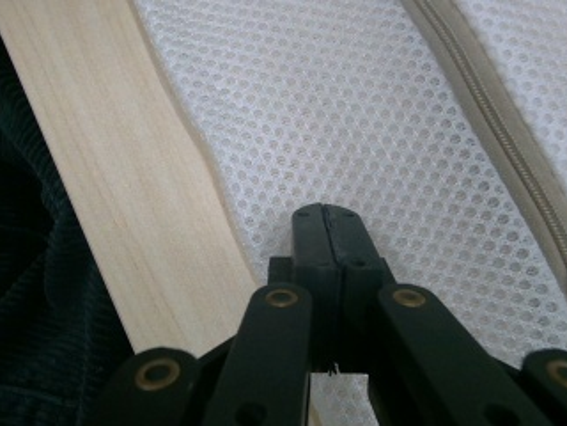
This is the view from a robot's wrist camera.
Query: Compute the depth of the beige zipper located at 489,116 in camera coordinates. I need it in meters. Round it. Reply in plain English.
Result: The range from the camera to the beige zipper located at 489,116 is 0.11 meters.
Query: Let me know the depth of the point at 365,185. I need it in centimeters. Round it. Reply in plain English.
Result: The distance between the lens and the point at 365,185 is 11 centimeters.
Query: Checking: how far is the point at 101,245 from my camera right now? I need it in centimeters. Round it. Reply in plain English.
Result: From the lens, the point at 101,245 is about 12 centimeters away.
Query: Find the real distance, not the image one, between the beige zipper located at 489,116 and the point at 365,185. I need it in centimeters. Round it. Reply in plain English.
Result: Measured in 3D, the distance from the beige zipper located at 489,116 to the point at 365,185 is 4 centimeters.
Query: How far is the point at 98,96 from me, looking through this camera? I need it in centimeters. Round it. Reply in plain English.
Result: Seen from the camera, the point at 98,96 lies at a depth of 13 centimeters.
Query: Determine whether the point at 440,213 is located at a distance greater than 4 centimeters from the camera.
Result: yes
